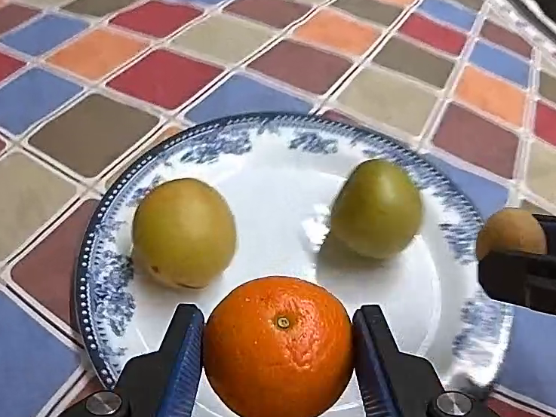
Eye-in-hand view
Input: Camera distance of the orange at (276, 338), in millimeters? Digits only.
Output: 102
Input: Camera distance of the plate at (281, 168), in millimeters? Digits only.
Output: 272
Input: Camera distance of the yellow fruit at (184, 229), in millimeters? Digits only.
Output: 191
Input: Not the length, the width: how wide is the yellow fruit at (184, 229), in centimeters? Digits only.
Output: 4.5
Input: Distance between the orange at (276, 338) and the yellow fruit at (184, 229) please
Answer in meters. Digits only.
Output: 0.099
